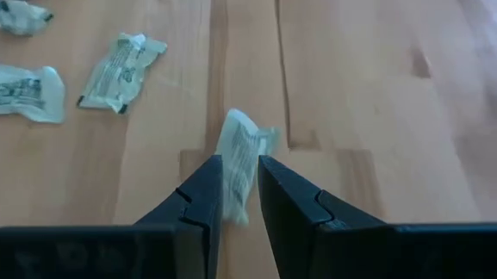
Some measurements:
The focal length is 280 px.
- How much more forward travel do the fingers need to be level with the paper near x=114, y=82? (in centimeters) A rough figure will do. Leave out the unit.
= 6
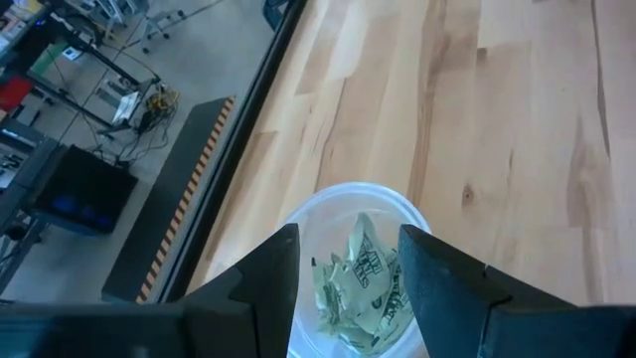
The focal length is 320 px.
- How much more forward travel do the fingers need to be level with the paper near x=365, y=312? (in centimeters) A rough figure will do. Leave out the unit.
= 6
